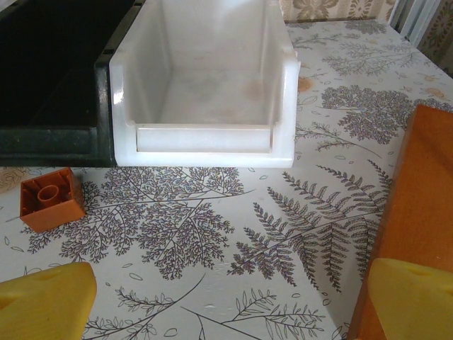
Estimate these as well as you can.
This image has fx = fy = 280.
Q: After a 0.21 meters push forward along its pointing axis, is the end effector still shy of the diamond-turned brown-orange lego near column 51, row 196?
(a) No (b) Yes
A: (a)
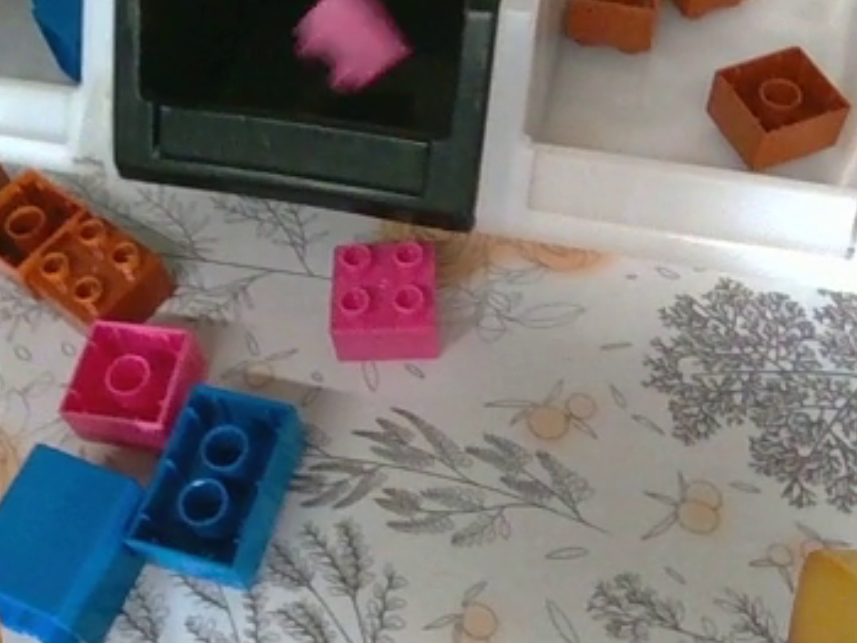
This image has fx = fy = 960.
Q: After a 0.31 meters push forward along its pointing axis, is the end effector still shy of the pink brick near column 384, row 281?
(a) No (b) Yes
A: (a)
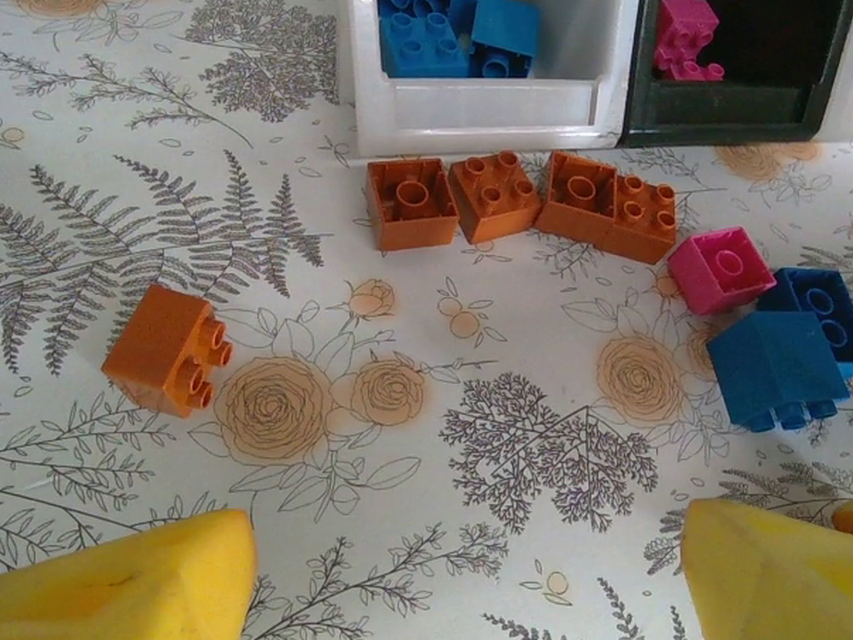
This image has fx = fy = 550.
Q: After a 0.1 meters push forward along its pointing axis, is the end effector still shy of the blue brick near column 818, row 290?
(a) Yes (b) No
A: (a)
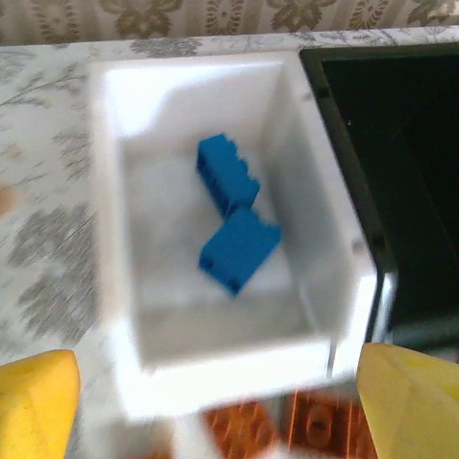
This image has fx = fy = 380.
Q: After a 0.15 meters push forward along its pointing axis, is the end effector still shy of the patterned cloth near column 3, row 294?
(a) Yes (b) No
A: (b)
